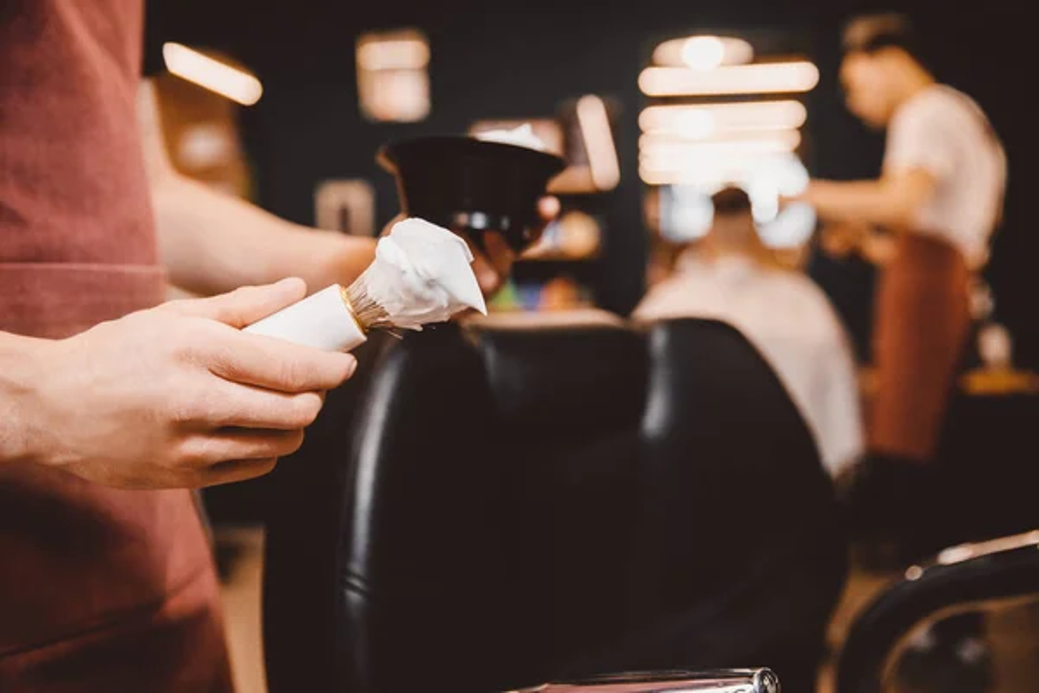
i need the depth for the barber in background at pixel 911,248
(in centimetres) Its depth is about 353.5 cm.
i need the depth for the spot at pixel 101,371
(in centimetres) Its depth is about 130.1 cm.
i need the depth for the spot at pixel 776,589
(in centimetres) Its depth is about 181.8 cm.
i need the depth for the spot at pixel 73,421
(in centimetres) Its depth is about 130.9 cm.
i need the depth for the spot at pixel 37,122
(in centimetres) Its depth is about 147.1 cm.
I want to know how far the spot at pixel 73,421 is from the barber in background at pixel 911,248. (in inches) roughly 106.3 in
